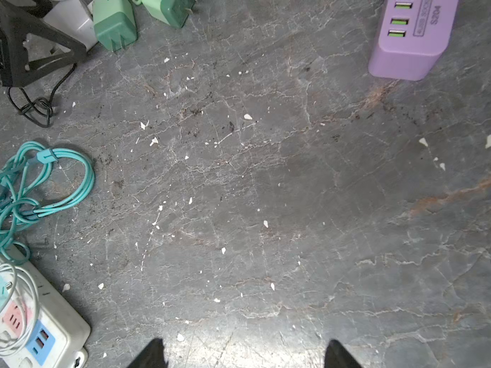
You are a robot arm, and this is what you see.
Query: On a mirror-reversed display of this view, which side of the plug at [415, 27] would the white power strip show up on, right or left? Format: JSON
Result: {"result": "right"}
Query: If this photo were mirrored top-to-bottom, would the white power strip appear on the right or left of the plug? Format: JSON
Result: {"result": "left"}
